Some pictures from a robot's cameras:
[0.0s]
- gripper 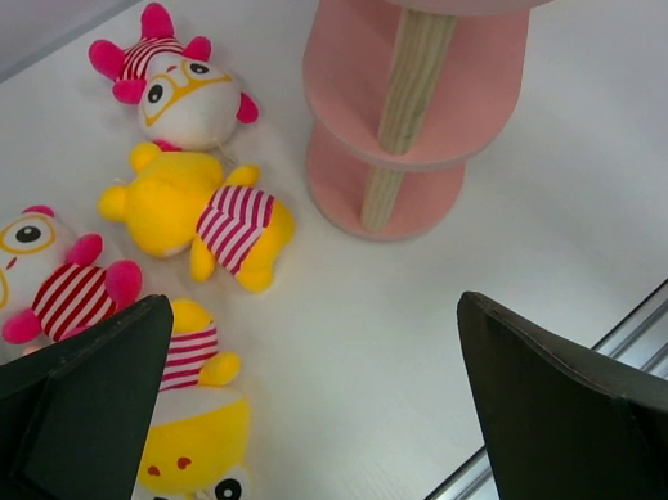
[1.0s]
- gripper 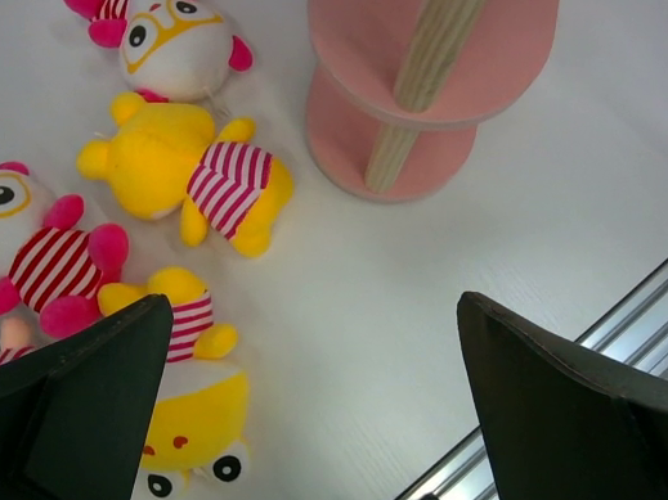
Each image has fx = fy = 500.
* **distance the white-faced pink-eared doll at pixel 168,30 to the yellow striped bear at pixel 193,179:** 5.8 inches.
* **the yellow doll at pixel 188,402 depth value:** 15.7 inches.
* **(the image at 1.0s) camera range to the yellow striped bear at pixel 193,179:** 17.7 inches.
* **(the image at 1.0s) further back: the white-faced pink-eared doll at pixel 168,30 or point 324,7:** The white-faced pink-eared doll at pixel 168,30.
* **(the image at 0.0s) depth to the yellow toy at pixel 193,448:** 16.5 inches.
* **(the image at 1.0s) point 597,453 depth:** 3.1 inches.
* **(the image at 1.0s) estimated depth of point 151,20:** 18.3 inches.
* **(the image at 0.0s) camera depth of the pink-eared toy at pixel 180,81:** 20.7 inches.
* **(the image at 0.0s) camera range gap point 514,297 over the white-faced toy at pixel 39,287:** 3.1 inches.
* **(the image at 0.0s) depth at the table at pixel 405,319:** 21.3 inches.
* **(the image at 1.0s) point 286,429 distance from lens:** 18.8 inches.
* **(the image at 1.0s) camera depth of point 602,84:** 22.5 inches.
